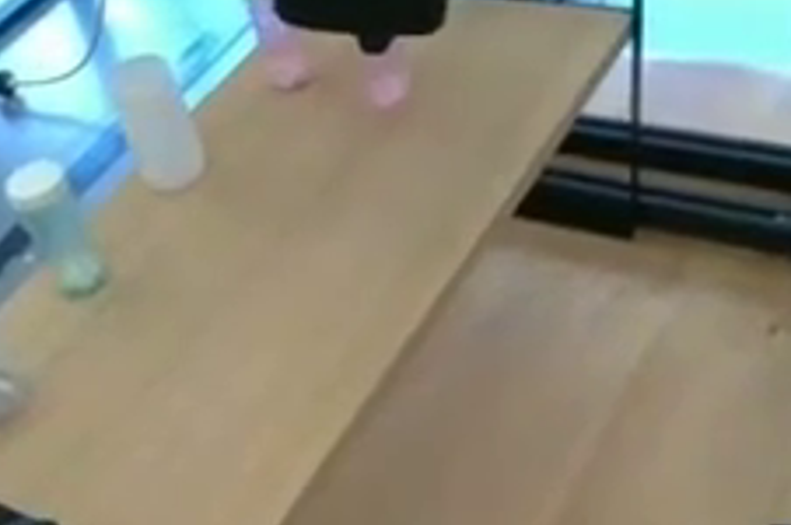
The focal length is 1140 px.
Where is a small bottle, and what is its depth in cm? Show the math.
Position in the image: (40, 194)
Opposite edges: (25, 164), (89, 293)
Size in pixels = sqrt((89 - 25)**2 + (293 - 164)**2) = 144 px
Physical size ~ 6.6 cm
Depth = focal length * physical size / size in pixels = 1140 * 6.6 / 144 = 52.2 cm
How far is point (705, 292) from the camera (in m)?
0.64
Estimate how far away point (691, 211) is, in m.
0.67
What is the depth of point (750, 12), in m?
2.31
